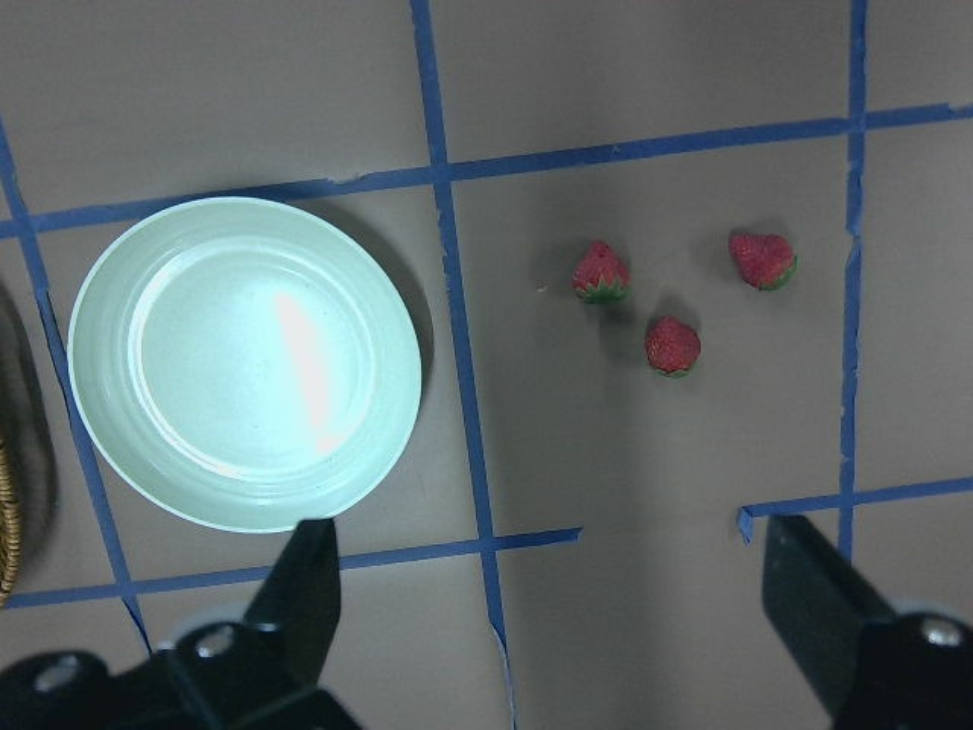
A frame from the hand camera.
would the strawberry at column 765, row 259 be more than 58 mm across no
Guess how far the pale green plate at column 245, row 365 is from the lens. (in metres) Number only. 0.421
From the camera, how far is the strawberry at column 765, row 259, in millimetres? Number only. 396
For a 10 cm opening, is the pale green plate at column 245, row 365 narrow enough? no
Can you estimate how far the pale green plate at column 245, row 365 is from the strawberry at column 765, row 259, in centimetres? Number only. 30.6
